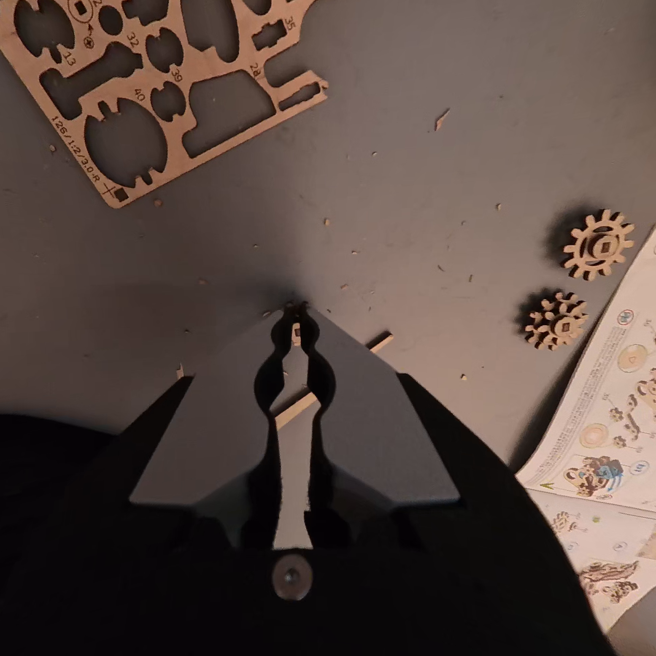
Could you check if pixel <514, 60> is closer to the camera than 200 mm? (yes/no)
Yes.
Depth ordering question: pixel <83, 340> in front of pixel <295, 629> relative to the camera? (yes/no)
No.
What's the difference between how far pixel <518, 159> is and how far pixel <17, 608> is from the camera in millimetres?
108 mm.
